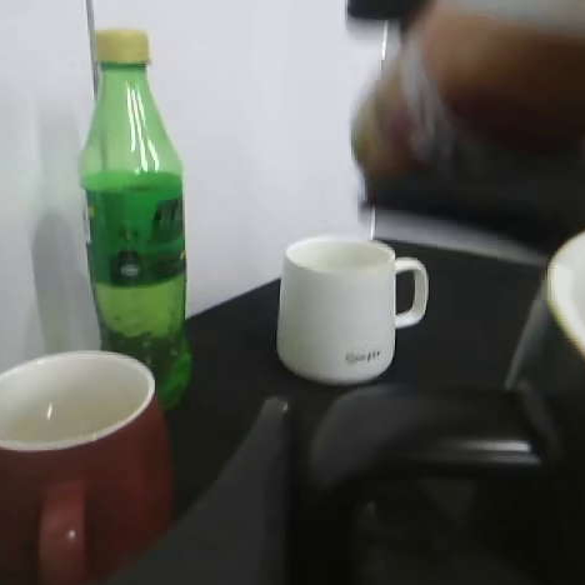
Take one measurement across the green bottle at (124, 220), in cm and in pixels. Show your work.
Actual span ≈ 5.6 cm
Edge pixels: (87, 222), (182, 217)
Apparent span = sqrt((182 - 87)^2 + (222 - 217)^2) = 95 px
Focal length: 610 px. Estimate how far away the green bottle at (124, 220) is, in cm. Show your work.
Depth = focal length * actual span / apparent span = 610 * 5.6 / 95 = 36.0 cm
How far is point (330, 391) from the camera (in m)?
0.45
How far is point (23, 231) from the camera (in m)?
0.42
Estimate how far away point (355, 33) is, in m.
0.71
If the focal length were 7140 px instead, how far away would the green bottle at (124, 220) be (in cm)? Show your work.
Depth = focal length * actual span / apparent span = 7140 * 5.6 / 95 = 420.9 cm
